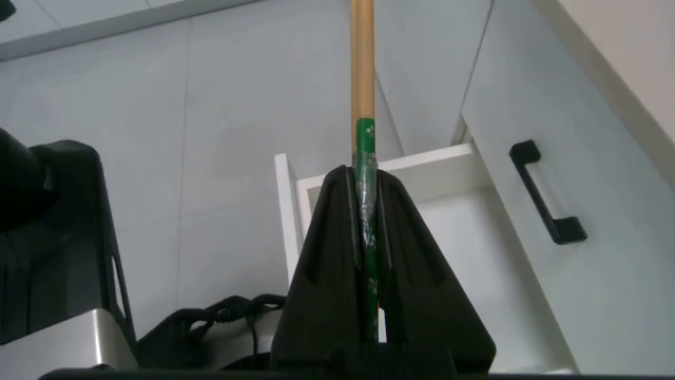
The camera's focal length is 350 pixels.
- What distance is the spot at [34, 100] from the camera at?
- ~1.56 m.
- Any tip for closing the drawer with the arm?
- Push its front panel gently and squarely.
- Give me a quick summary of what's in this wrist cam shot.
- A black gripper holds a wooden stick with a green section above an open white drawer with a black handle, with dark equipment and a black cable off to the left.
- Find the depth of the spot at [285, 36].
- ~1.50 m.
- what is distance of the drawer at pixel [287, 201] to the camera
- ~0.49 m.
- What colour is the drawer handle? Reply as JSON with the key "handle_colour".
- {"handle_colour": "black"}
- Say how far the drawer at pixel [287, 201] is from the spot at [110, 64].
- ~1.57 m.
